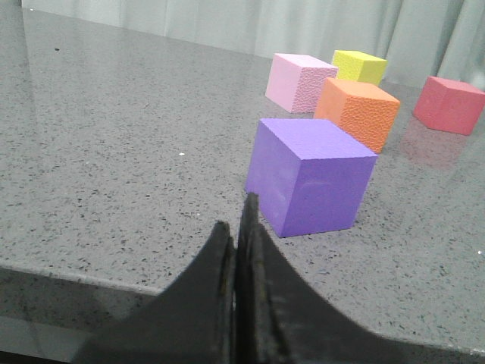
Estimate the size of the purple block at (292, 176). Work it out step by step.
Real span ≈ 8.3 cm
Edge pixels: (249, 167), (365, 191)
Apparent span = √((365 - 249)² + (191 - 167)²) = 118 px
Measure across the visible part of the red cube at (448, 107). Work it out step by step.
Real span ≈ 7.5 cm
Edge pixels: (439, 129), (460, 81)
Apparent span = √((460 - 439)² + (129 - 81)²) = 52 px
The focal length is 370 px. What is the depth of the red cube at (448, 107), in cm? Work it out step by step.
Distance from the camera = focal length · real span / apparent span = 370 · 7.5 / 52 = 53.4 cm
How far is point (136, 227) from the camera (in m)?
0.23
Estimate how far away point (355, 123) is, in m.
0.38
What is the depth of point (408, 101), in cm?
63.6
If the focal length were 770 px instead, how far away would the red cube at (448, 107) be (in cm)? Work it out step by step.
Distance from the camera = focal length · real span / apparent span = 770 · 7.5 / 52 = 111.1 cm
